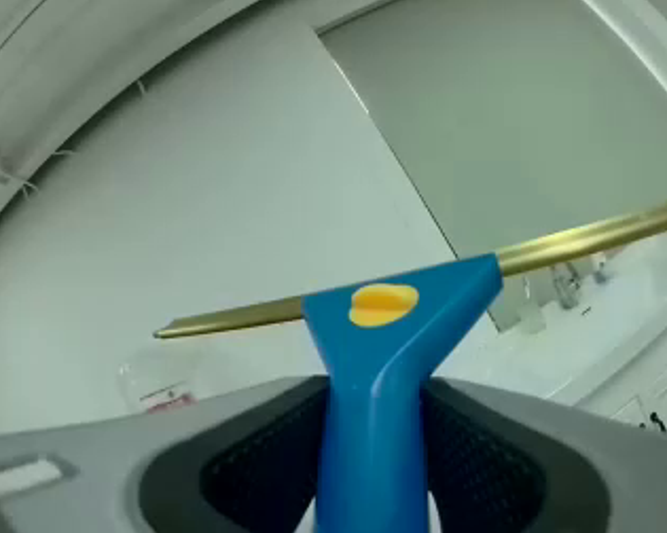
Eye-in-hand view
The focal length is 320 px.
Prompt: Do you have the squeegee in sight? True or false?
Response: true

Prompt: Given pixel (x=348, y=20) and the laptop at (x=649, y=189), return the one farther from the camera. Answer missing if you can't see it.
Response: missing

Prompt: Quick one: depth of pixel (x=551, y=117) in mm?
Response: ~1095 millimetres

